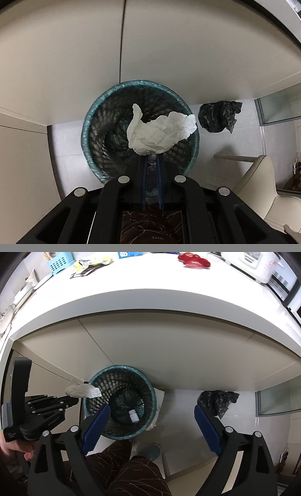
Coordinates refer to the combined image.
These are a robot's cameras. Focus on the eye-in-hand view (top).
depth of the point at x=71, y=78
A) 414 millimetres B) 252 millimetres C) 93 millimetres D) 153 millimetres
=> B
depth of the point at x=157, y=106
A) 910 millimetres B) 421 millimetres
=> B
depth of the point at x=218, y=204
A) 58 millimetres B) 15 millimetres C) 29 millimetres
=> A
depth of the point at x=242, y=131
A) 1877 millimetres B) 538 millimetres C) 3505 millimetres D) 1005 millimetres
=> D
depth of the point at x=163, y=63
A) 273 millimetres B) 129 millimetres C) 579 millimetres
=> A
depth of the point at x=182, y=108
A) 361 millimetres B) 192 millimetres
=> A
